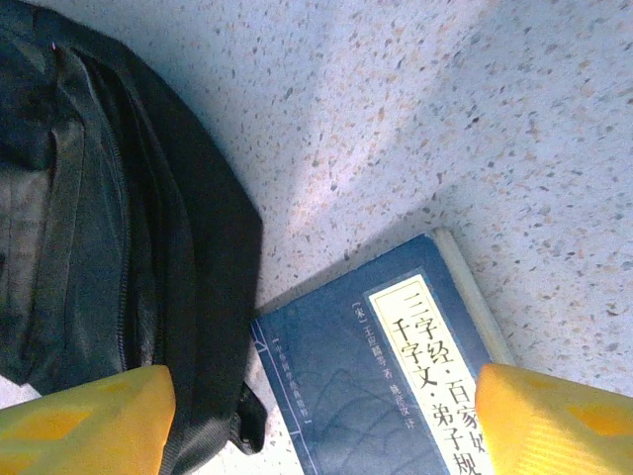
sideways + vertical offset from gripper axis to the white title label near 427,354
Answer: 4.5 centimeters to the right; 4.4 centimeters down.
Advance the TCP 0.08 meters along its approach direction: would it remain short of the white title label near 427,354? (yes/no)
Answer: No.
